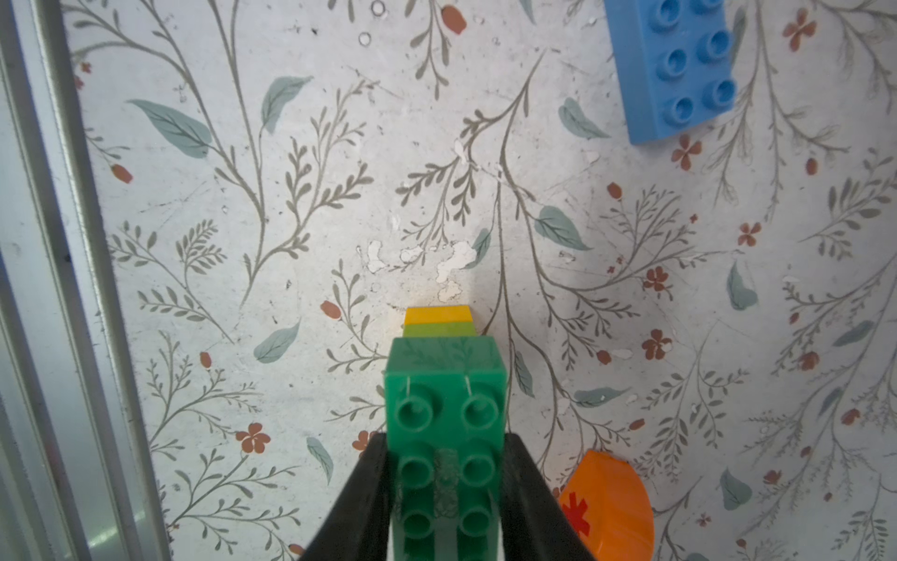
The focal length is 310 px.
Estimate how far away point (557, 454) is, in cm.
18.9
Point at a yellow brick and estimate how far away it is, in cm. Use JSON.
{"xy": [438, 314], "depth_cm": 15.4}
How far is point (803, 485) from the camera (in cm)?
20.5
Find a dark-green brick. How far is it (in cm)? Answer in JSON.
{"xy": [446, 412], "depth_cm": 8.0}
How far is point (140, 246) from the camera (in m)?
0.147
